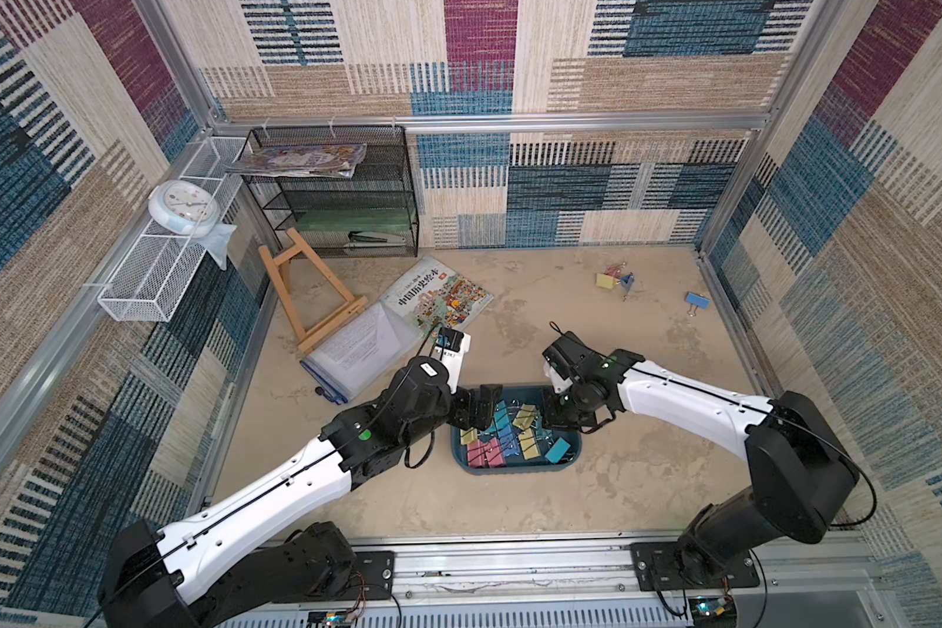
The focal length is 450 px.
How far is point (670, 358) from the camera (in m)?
1.02
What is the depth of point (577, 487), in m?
0.84
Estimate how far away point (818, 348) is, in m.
0.87
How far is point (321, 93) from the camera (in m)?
0.91
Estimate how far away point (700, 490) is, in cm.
83.7
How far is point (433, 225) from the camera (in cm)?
120.4
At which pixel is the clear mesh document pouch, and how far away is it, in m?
(353, 361), 1.005 m
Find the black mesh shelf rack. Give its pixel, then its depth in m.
(370, 212), 1.103 m
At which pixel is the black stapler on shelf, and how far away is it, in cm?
(356, 236), 112.4 cm
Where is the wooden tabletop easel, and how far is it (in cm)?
(307, 343), 99.2 cm
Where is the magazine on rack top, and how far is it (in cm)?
(340, 160), 88.4 cm
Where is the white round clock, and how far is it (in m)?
(195, 210), 0.772 m
